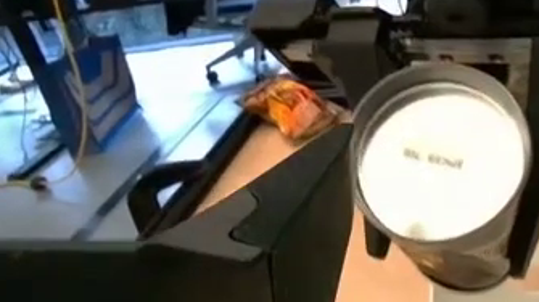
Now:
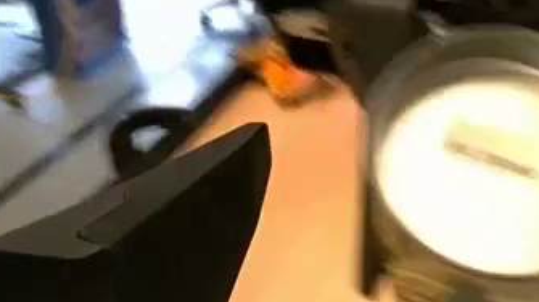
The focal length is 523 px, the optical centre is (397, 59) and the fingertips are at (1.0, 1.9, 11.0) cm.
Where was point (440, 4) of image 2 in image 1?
[405, 23]
